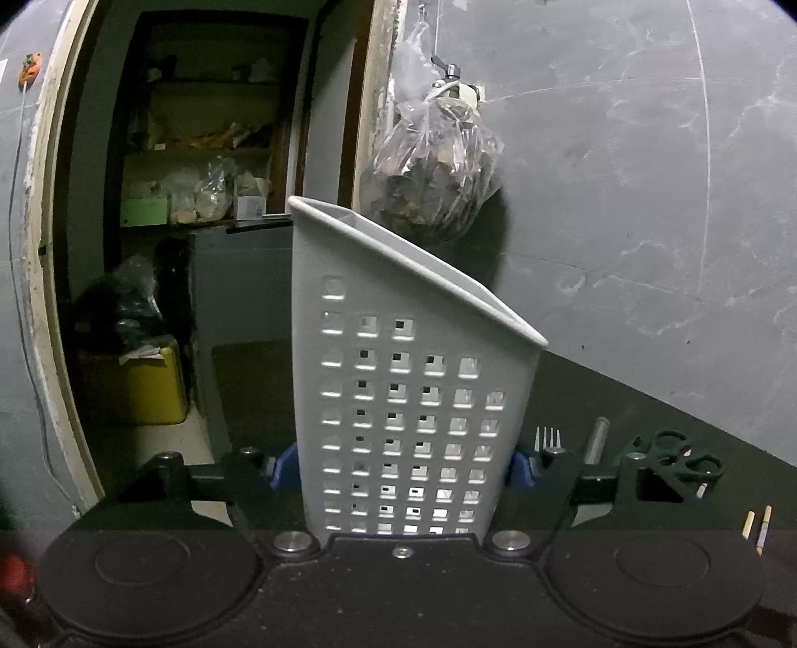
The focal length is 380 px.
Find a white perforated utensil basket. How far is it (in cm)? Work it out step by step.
Location: (413, 365)
Opposite edges: (293, 370), (536, 364)
Size in the image = √((536 − 293)² + (370 − 364)²) = 243 px
Real size ≈ 6.8 cm
Depth = focal length × real size ÷ size in the image = 380 × 6.8 ÷ 243 = 10.6 cm
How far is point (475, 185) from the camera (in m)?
0.51
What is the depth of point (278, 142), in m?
1.65
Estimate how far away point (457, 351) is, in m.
0.10
